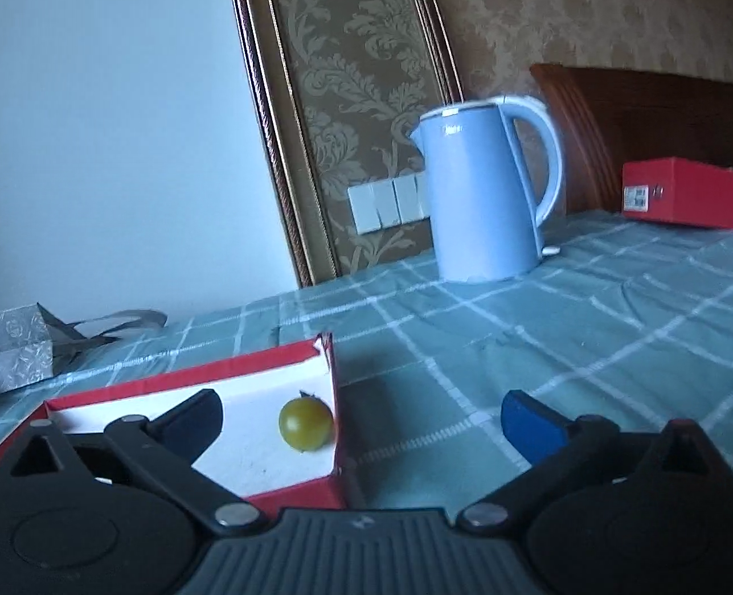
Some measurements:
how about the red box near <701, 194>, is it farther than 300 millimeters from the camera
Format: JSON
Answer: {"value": true}
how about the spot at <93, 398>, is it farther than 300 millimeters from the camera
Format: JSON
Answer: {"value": true}
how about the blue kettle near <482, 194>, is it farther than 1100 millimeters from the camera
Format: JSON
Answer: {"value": false}
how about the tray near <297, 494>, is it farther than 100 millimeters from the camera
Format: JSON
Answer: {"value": true}
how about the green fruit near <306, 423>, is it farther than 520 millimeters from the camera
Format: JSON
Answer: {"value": false}
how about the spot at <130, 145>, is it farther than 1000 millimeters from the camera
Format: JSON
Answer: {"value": false}
